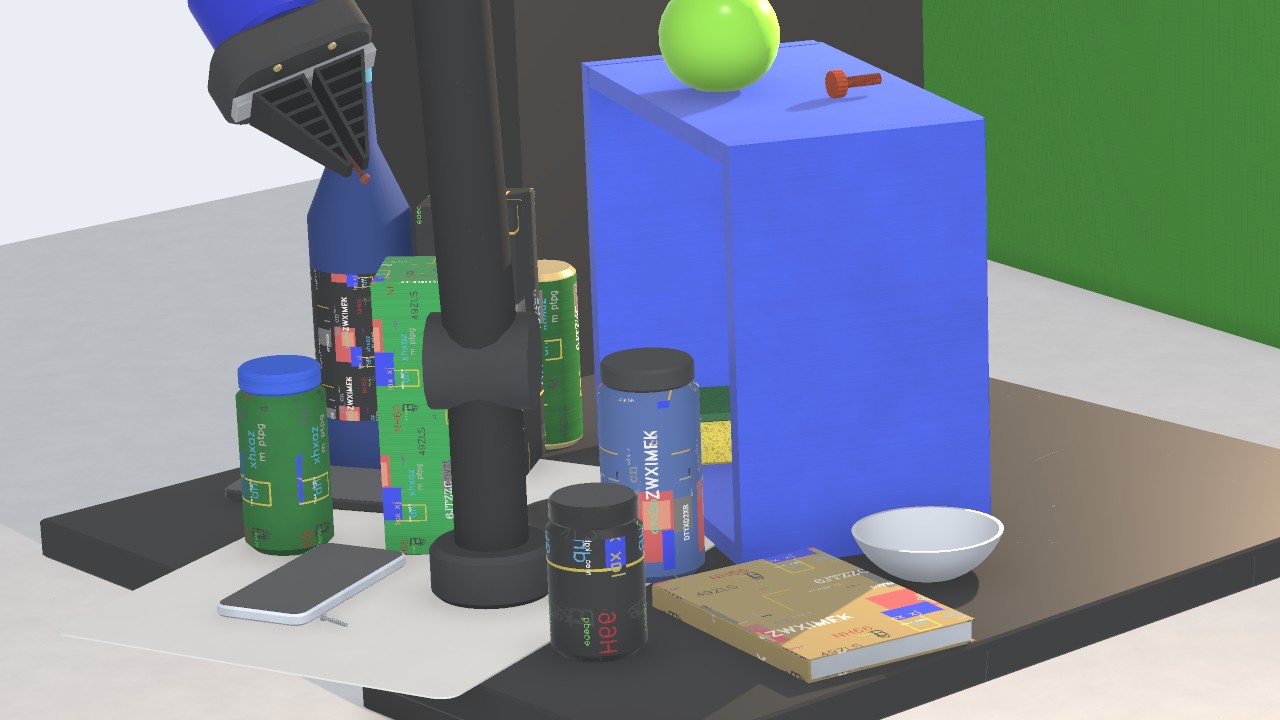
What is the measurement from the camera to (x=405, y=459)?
2.64 metres

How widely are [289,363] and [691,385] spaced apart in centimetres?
28.9

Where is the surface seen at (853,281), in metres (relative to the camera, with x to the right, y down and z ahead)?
(0.141, -0.052, 2.573)

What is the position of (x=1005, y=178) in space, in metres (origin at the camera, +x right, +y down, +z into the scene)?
(0.668, -0.332, 7.120)

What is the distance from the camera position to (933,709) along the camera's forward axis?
4934 mm

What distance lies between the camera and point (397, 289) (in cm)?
260.5

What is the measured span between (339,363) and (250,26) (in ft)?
2.34

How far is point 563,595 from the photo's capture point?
242.4 cm

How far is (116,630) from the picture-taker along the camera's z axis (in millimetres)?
2525

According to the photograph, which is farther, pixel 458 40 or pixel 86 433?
pixel 86 433

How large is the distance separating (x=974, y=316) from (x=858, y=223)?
10.9 cm

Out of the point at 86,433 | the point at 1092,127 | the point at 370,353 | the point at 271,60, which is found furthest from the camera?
the point at 1092,127

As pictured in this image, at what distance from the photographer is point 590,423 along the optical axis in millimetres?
2954

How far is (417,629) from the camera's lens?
2.50 meters

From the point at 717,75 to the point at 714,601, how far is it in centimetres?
39.0

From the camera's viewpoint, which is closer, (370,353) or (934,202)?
(934,202)

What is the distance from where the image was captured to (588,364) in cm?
465.6
